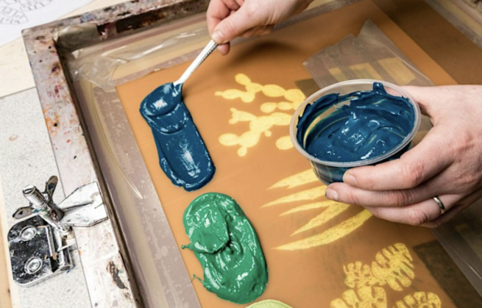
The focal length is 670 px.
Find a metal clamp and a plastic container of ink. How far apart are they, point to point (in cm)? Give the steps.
Metal clamp: pixel (50, 231), depth ≈ 63.0 cm
Plastic container of ink: pixel (324, 113), depth ≈ 63.4 cm
Gap in the image plane ≈ 27.9 cm
Depth gap = 63.4 - 63.0 = 0.4 cm
Distance = √(gap in the image plane² + depth gap²) = √(27.9² + 0.4²) = 27.9 cm
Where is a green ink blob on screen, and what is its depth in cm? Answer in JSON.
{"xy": [225, 248], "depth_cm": 61.7}
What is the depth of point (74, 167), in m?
0.640
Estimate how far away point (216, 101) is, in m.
0.721
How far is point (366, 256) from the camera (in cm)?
61.2
